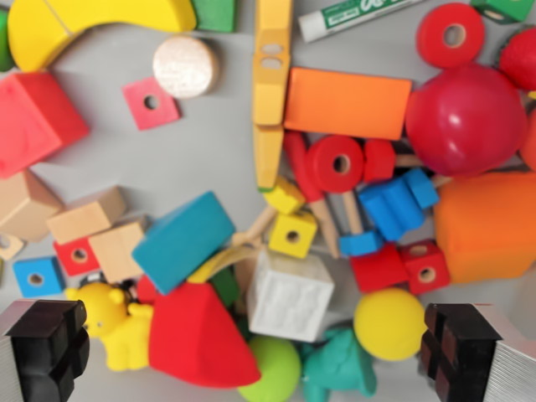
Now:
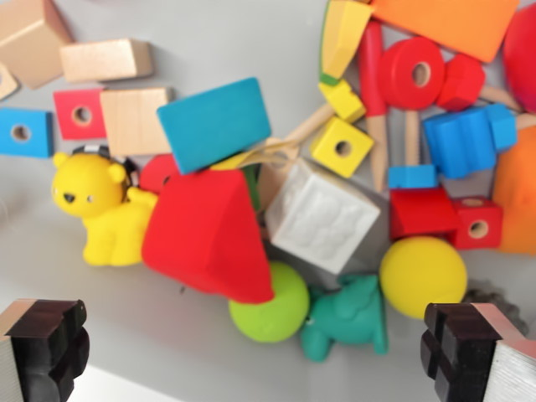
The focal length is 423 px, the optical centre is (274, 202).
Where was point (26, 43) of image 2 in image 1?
[22, 216]
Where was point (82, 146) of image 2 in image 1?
[86, 277]
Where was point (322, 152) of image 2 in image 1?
[276, 243]
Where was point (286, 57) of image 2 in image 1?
[231, 169]
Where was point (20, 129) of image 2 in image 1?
[34, 276]
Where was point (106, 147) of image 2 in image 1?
[104, 275]
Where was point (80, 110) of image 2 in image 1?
[77, 250]
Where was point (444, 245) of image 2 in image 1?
[402, 294]
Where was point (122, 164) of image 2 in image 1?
[119, 286]
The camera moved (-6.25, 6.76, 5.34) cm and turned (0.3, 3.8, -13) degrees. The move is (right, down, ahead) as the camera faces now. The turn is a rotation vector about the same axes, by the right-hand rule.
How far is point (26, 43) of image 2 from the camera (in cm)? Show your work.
Match in image 1: (22, 216)
Lens distortion: small
With the camera's turn undone = (22, 216) rotated by (-0.3, -3.8, 13) degrees = (-14, 156)
Shift in y = 156 - 43 = 113 px
Pixels from centre = 156 - 202 = -46 px
Depth = (focal length * move down - pixels from centre * move ahead) / shift = (423 * 6.76 - (-46) * 5.34) / 113 = (2859.48 - (-245.64)) / 113 = 3105.12 / 113 = 27.5 cm
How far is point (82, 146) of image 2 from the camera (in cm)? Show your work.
Match in image 1: (86, 277)
Lens distortion: small
With the camera's turn undone = (86, 277) rotated by (-0.3, -3.8, 13) degrees = (38, 233)
Shift in y = 233 - 146 = 87 px
Pixels from centre = 233 - 202 = 31 px
Depth = (focal length * move down - pixels from centre * move ahead) / shift = (423 * 6.76 - 31 * 5.34) / 87 = (2859.48 - 165.54) / 87 = 2693.94 / 87 = 31.0 cm
